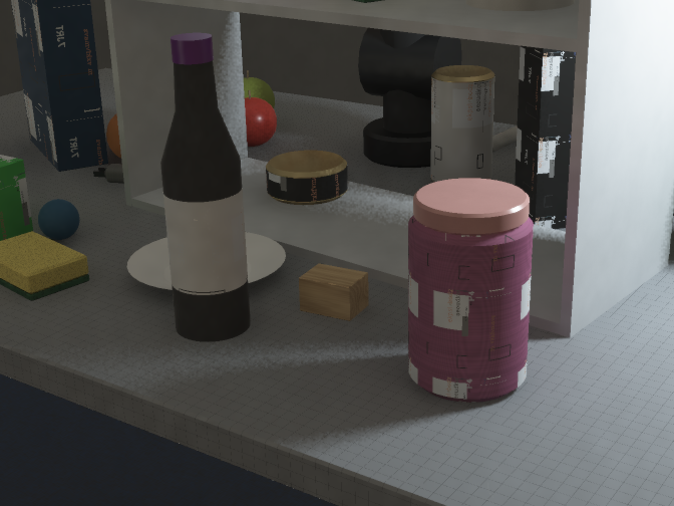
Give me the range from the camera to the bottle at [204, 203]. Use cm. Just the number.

78.7

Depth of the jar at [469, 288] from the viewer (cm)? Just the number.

69.7

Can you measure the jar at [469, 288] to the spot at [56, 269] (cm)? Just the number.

39.6

